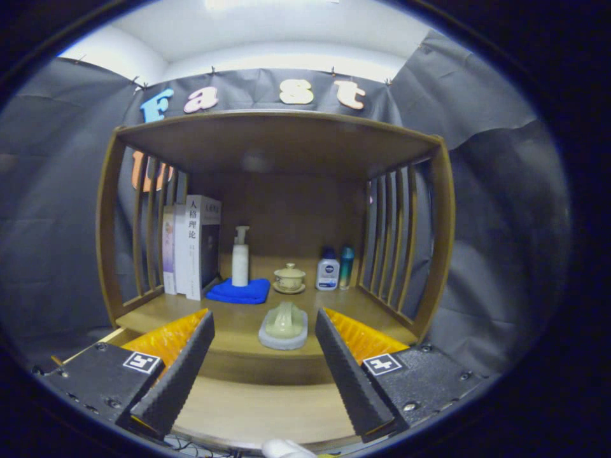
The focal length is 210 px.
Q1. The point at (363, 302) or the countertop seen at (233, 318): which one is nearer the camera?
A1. the countertop seen at (233, 318)

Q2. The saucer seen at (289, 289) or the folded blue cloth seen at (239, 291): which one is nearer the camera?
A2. the folded blue cloth

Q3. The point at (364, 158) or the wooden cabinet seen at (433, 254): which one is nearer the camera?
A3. the wooden cabinet seen at (433, 254)

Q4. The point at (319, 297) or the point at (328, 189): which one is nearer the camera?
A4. the point at (319, 297)

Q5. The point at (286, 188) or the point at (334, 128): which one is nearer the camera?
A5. the point at (334, 128)

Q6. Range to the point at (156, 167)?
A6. 0.344 m

